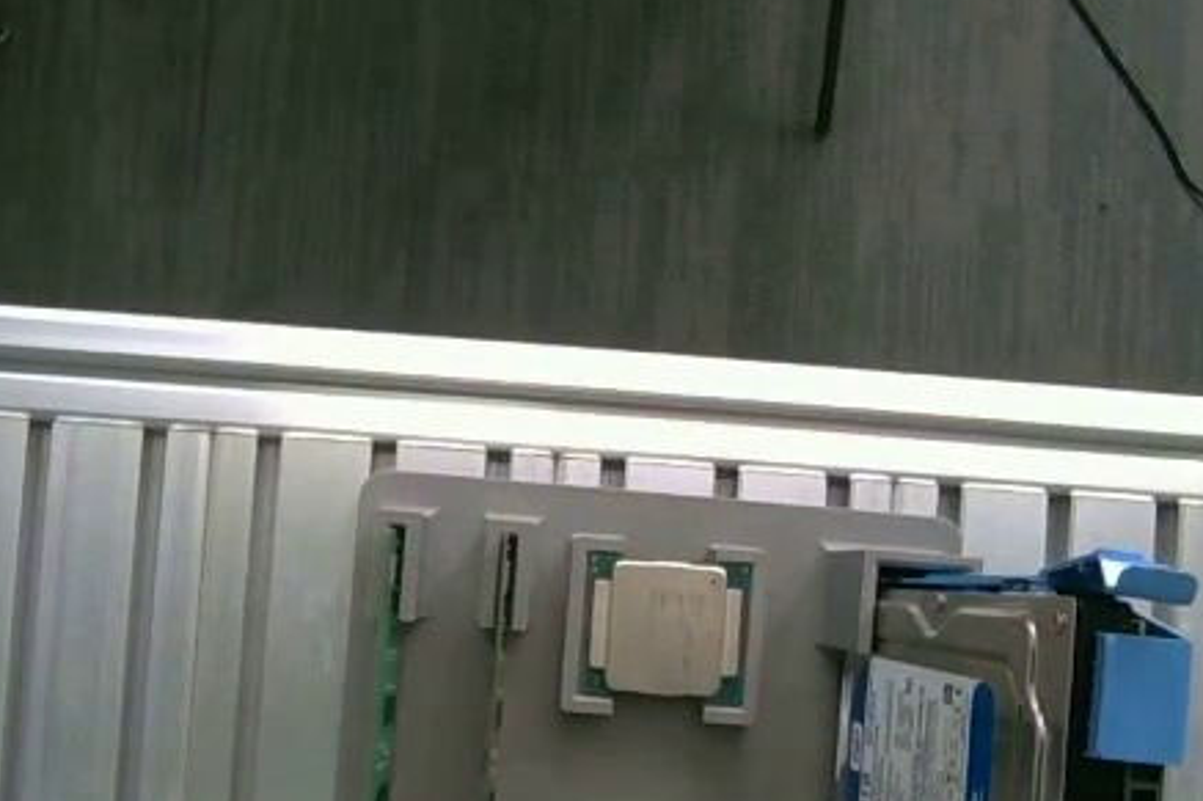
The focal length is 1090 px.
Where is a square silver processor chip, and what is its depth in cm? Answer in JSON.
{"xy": [664, 631], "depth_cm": 35.7}
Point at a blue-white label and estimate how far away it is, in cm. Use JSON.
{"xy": [915, 722], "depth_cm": 29.8}
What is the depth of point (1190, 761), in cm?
38.3
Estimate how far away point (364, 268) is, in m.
1.217
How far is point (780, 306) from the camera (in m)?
1.241
